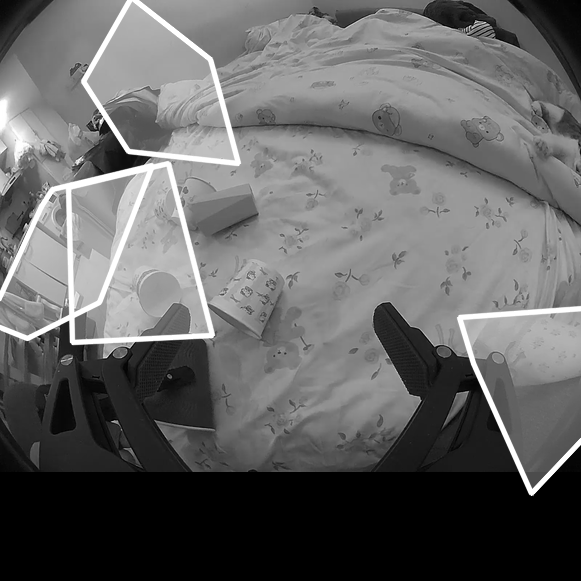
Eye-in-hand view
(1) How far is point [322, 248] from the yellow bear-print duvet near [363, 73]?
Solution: 41.9cm.
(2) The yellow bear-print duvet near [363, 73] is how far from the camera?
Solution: 37.2cm.
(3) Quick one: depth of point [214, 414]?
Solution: 19.9cm.
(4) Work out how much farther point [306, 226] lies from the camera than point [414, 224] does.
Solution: 7.4cm.
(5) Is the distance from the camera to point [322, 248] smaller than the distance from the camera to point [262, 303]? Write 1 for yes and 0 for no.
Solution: 0
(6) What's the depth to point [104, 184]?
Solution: 54.5cm.
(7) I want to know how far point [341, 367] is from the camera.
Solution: 19.0cm.
